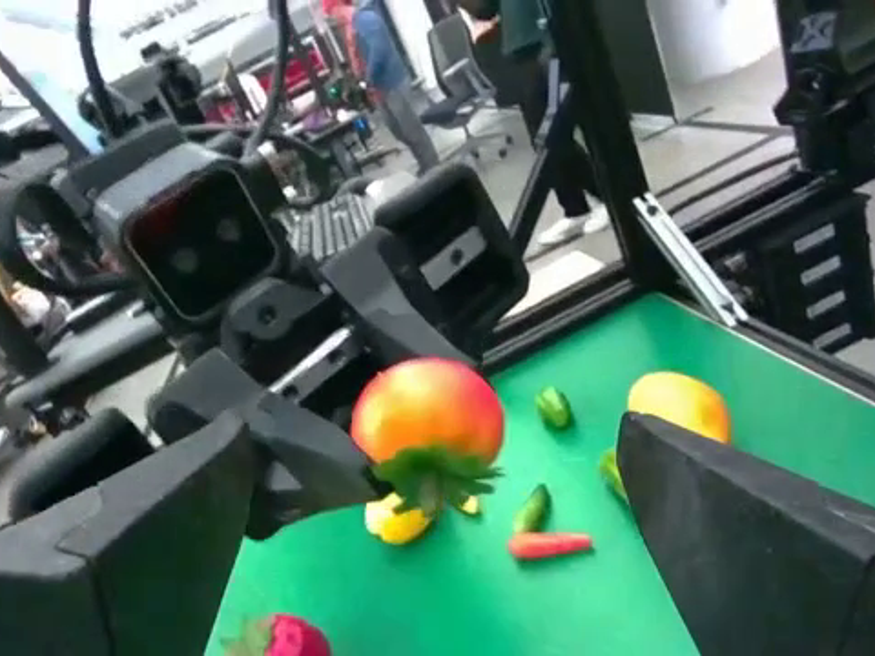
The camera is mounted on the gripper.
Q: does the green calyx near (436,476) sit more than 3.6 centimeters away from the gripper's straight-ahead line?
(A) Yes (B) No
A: B
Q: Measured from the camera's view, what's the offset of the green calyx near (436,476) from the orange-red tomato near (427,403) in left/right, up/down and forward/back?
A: right 0.2 centimeters; down 1.6 centimeters; forward 0.3 centimeters
